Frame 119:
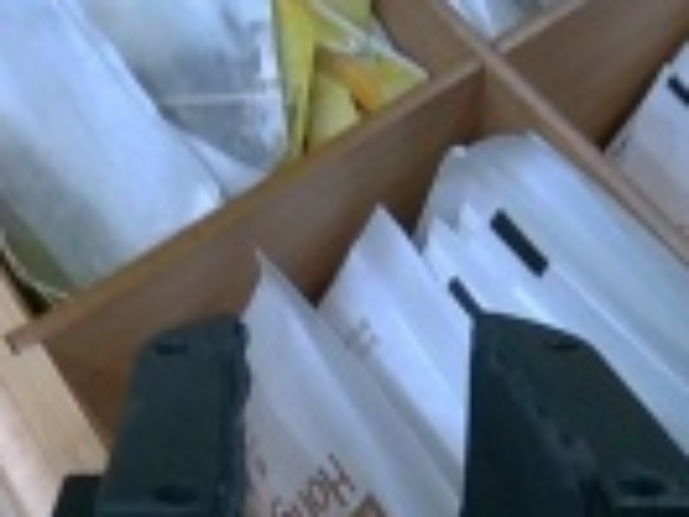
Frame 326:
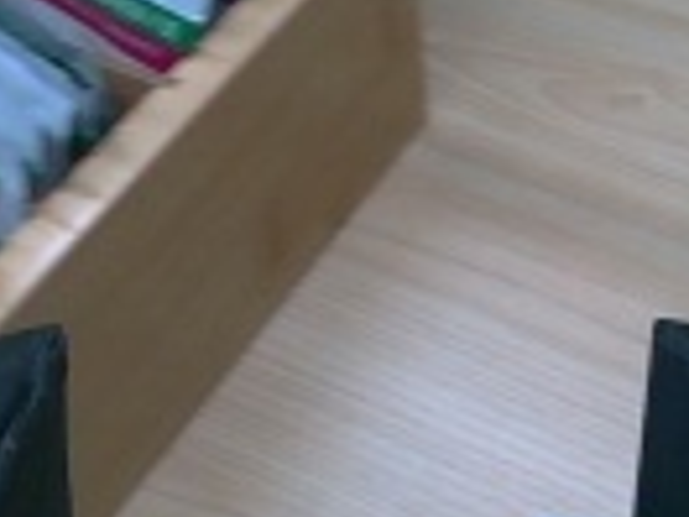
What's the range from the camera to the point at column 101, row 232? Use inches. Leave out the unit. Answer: 8.4
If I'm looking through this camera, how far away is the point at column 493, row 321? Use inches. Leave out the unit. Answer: 10.9
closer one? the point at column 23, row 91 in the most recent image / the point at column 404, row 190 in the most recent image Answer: point at column 23, row 91 in the most recent image
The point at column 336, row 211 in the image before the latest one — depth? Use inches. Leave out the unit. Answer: 6.0
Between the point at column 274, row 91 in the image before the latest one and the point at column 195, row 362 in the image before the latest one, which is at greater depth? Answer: point at column 274, row 91 in the image before the latest one
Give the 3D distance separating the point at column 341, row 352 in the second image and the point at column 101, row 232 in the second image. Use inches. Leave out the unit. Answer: 3.2
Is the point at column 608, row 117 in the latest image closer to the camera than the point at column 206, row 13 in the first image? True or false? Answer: false
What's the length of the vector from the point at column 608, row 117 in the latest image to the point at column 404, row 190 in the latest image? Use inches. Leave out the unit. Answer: 2.3
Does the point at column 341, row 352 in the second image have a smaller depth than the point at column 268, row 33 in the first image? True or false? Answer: false
